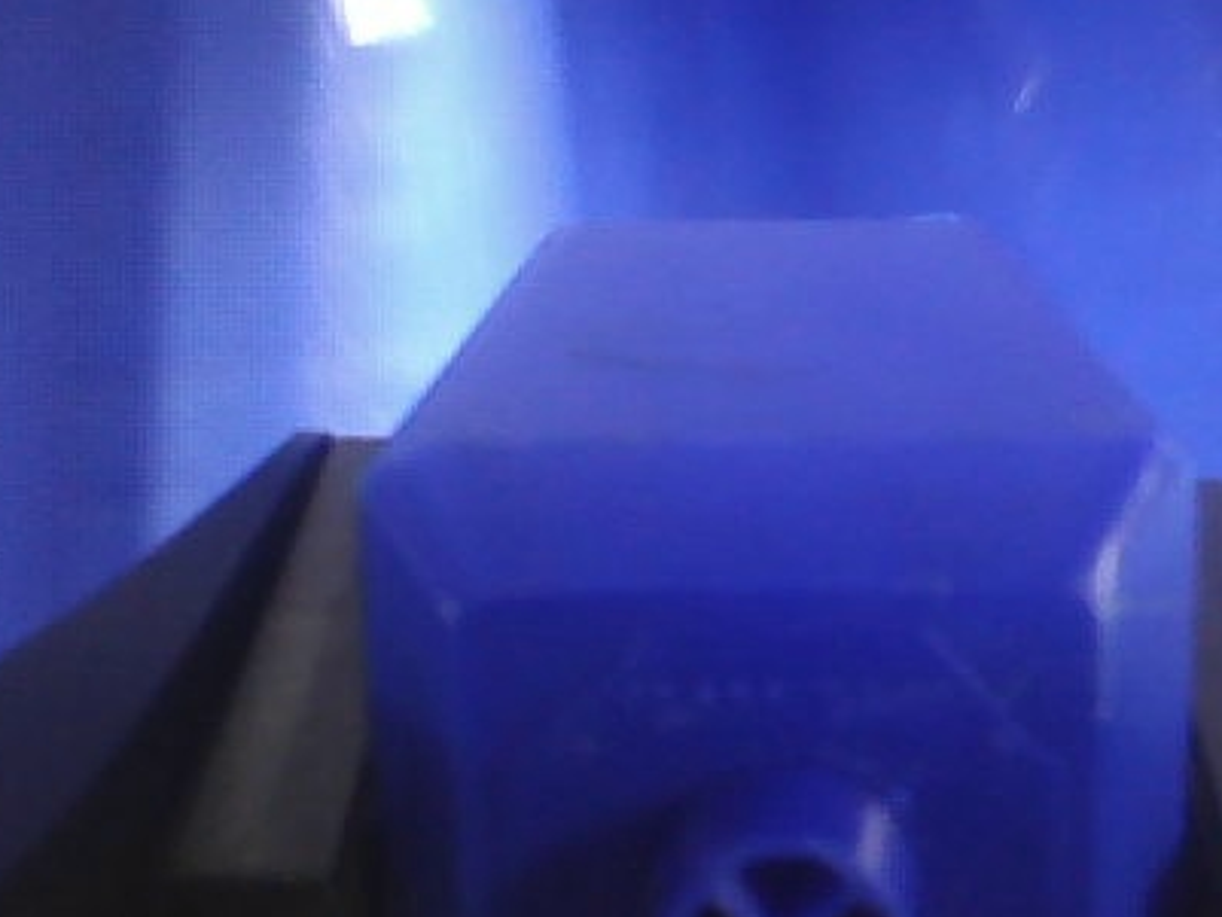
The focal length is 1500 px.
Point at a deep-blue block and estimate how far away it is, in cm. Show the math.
Location: (778, 574)
Edges: (373, 629), (1190, 629)
Size in pixels = 1190 - 373 = 817 px
Physical size ~ 4.1 cm
Depth = focal length * physical size / size in pixels = 1500 * 4.1 / 817 = 7.5 cm
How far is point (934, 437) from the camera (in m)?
0.079
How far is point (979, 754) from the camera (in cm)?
7.3
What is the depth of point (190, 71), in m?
0.368
